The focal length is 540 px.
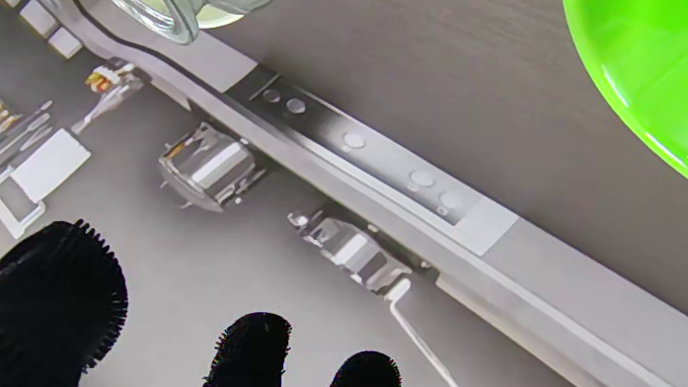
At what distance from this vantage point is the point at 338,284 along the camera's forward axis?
0.540 meters

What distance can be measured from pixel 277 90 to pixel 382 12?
33.1 centimetres

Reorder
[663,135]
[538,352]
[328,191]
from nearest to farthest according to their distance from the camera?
1. [663,135]
2. [538,352]
3. [328,191]

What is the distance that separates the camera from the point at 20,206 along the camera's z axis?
70.1 centimetres

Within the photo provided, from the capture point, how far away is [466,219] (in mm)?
550

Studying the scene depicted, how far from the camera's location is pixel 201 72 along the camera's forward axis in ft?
2.519

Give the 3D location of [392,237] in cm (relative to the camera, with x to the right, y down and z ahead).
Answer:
(4.8, 4.6, 55.8)

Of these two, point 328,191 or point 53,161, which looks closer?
point 328,191

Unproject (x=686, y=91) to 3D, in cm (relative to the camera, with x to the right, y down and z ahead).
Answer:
(11.4, -3.3, 19.5)

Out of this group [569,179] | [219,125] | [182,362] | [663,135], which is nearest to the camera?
[663,135]

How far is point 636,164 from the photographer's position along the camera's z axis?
13.21 inches

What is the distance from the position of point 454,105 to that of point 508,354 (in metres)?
0.217

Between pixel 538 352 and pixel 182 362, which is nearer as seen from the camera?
pixel 538 352

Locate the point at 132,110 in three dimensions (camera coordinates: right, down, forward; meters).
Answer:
(-0.300, -0.117, 0.761)

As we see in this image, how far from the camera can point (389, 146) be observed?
2.033 ft

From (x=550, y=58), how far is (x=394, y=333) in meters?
0.282

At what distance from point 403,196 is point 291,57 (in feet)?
0.679

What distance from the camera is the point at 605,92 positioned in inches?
7.92

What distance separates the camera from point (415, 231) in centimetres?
55.5

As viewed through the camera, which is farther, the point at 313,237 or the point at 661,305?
the point at 313,237

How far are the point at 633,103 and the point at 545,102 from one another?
155mm

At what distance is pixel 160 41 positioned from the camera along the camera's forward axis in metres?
0.830

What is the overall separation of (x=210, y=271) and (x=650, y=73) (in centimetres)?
47.7
